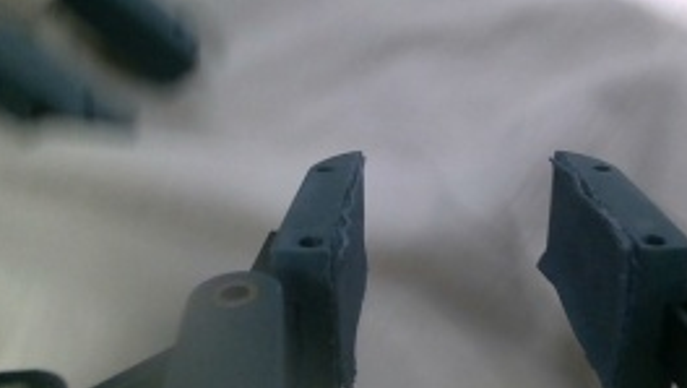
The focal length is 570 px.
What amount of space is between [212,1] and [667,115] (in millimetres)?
155

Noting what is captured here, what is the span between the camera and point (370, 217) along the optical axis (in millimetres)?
152

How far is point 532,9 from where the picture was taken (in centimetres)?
17.8

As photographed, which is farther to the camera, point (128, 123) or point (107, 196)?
point (107, 196)

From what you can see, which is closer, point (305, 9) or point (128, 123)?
point (128, 123)

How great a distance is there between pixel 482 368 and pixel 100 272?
103mm

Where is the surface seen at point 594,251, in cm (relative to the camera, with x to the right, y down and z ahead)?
(3.7, 0.9, 8.1)

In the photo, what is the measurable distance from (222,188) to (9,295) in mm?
61

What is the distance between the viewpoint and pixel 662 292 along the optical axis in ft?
0.23

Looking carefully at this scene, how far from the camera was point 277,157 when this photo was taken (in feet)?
0.55

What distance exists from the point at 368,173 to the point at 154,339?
0.07 m

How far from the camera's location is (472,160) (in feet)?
0.51

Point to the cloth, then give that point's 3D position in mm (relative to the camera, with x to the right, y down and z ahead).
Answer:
(446, 35), at (33, -51, 178)

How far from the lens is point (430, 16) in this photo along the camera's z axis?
7.21 inches

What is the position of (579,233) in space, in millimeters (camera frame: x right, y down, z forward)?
(38, 6, 87)

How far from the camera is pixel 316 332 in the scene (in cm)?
7.7

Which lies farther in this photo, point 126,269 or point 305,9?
point 305,9

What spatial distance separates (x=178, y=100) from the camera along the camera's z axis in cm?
18.0
